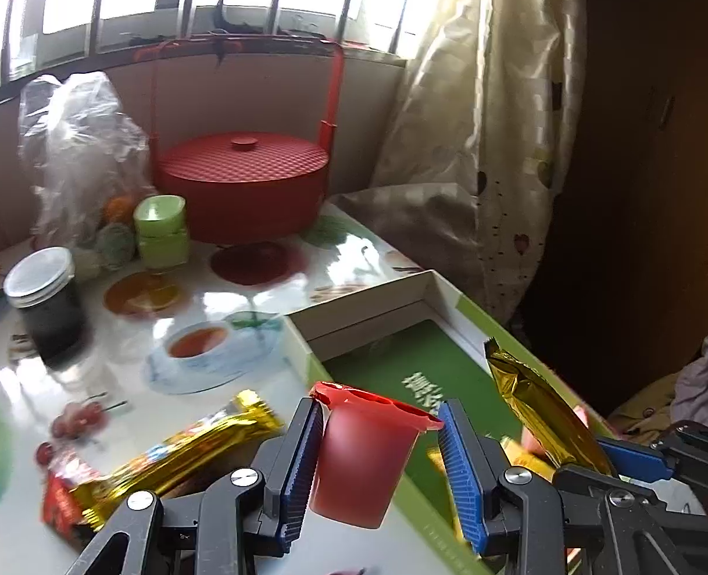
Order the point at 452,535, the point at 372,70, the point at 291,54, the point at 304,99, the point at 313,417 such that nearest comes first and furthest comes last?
the point at 313,417
the point at 452,535
the point at 291,54
the point at 304,99
the point at 372,70

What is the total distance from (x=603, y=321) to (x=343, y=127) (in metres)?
0.808

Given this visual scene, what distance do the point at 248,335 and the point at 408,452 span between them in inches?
7.98

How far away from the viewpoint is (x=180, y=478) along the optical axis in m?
0.157

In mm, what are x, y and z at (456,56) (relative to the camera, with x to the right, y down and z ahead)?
(191, -462, 578)

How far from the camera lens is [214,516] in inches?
2.38

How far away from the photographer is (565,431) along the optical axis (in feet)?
0.443

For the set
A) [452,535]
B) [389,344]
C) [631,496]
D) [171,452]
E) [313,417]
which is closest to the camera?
[631,496]

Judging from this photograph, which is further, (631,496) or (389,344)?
(389,344)

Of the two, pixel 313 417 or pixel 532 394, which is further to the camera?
pixel 532 394

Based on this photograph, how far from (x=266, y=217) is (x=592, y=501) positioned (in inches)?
14.58

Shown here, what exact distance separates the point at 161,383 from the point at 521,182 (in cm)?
63.3

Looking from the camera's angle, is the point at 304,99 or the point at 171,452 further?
the point at 304,99

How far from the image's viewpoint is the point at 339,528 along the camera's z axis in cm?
16.6

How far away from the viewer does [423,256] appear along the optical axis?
24.86 inches

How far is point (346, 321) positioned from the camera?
0.922ft

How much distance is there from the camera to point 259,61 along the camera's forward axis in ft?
1.538

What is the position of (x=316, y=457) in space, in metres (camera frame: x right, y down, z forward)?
(-0.012, 0.051, 0.099)

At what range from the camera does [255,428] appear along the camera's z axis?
200 millimetres

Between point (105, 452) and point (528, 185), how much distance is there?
2.299ft

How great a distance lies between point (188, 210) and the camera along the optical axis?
345 mm

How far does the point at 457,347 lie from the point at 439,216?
378 millimetres

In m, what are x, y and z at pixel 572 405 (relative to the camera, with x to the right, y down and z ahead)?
(0.162, 0.085, 0.219)
